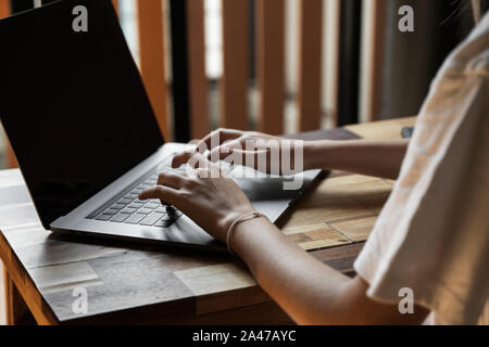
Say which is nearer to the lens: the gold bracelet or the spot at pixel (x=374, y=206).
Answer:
the gold bracelet
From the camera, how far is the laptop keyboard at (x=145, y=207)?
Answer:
4.5 feet
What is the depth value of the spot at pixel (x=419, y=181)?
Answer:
3.4 feet
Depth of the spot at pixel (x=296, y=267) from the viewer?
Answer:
3.8 feet
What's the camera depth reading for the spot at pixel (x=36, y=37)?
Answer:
4.5 feet
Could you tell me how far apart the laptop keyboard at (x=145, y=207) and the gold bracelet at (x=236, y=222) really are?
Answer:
0.6 feet
